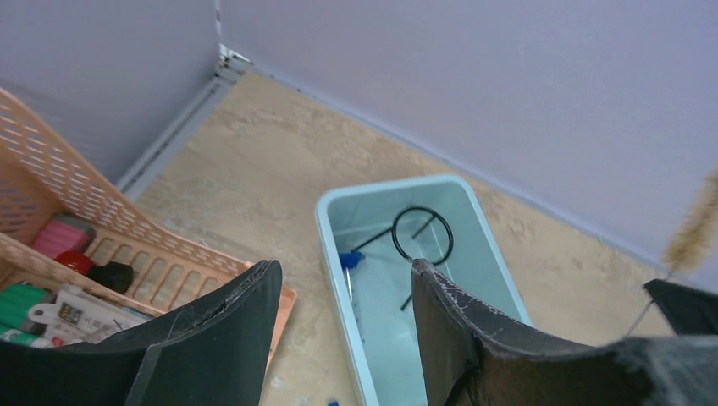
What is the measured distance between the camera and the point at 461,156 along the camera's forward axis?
68.4 centimetres

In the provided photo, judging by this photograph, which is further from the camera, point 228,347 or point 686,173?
point 686,173

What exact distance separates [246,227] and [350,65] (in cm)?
31.6

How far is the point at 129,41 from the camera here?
45.9cm

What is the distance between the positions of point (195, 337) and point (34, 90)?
452 mm

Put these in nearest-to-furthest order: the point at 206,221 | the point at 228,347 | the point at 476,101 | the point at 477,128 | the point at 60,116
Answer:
the point at 228,347
the point at 60,116
the point at 206,221
the point at 476,101
the point at 477,128

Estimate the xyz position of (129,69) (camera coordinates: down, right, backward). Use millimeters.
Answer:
(-183, -314, -481)

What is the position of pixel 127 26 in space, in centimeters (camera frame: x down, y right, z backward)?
(-22.4, -29.5, -44.7)

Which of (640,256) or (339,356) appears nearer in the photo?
(339,356)

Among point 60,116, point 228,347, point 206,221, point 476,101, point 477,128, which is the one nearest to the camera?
point 228,347

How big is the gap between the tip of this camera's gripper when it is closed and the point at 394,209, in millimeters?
362

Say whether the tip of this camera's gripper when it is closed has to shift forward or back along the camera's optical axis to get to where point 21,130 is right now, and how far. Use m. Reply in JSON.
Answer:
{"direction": "forward", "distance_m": 0.148}

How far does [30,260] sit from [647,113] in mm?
741

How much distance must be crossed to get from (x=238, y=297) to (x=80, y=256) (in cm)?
45.4

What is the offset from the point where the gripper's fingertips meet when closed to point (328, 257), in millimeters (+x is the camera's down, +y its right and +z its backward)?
(30, -31, -245)

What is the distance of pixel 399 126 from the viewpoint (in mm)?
678

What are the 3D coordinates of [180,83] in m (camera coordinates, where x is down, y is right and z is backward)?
(-0.204, -0.304, -0.598)

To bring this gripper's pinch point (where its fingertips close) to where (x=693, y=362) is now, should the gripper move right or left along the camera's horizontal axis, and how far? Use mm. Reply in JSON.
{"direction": "right", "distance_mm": 37}

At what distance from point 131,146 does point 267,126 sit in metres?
0.21

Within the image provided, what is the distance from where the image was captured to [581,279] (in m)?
0.65

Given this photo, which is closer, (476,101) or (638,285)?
(476,101)

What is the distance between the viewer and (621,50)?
44.5 cm

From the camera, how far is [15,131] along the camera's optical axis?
30.3cm

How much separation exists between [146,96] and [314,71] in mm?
270

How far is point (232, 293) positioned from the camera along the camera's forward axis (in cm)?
10.2

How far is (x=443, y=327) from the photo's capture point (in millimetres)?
93

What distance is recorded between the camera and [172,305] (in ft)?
1.51
